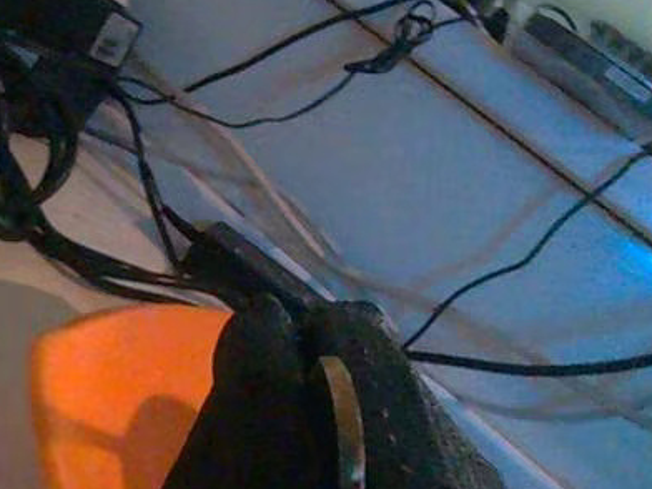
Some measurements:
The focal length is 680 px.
Question: Find the distance between pixel (296, 62) and the camera. Measure in millimetres.
Answer: It's 483 mm away.

Question: Guess how far pixel (536, 313) is from the lens. Measure in millimetres.
Answer: Roughly 457 mm from the viewpoint.

Question: distance from pixel (434, 49) to pixel (626, 391)? Measure in millimetres.
Answer: Estimated: 255 mm.

Question: i need the depth for pixel (626, 391)
Measure in millimetres.
Answer: 454 mm or so.

